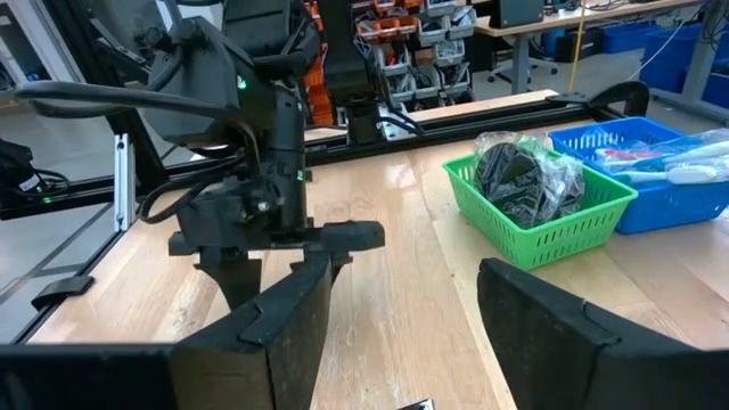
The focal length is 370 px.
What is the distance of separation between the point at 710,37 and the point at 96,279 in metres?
3.178

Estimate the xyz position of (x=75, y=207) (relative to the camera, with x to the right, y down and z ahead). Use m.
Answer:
(-0.501, 0.002, 0.626)

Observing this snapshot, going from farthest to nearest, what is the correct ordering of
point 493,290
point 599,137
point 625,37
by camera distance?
point 625,37
point 599,137
point 493,290

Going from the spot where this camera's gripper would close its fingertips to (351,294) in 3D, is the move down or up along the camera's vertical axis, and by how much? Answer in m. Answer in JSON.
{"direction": "down", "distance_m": 0.064}

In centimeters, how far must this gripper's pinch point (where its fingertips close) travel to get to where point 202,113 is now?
14.8

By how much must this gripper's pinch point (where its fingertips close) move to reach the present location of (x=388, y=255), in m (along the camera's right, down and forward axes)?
(0.013, 0.032, 0.273)

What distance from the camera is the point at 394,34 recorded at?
1.974 m

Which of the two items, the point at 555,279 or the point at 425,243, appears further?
the point at 425,243

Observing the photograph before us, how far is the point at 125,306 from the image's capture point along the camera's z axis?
38.1cm

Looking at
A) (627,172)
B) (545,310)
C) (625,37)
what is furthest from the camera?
(625,37)

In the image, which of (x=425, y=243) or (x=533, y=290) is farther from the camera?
(x=425, y=243)

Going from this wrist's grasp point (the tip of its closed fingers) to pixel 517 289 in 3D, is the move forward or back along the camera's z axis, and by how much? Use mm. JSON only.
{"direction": "back", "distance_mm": 28}

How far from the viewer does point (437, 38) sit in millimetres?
1947

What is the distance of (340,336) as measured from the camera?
0.306m

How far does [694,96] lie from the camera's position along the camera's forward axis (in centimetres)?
242.8

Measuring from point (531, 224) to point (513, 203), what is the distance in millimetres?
26

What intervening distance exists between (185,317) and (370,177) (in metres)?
0.301

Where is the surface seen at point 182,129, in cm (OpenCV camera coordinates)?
(-10.7, -4.5, 21.3)

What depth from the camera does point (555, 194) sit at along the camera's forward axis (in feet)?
1.050

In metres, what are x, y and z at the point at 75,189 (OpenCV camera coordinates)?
(-0.518, -0.031, 0.647)

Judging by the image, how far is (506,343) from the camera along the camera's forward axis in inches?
3.43

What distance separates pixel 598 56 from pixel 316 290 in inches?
174.67

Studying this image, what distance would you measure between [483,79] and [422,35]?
5.569ft

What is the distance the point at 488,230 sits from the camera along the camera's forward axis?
1.191 ft

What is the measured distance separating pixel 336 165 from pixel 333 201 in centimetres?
10.9

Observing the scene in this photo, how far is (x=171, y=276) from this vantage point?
41.4 centimetres

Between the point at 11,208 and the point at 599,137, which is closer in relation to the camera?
the point at 599,137
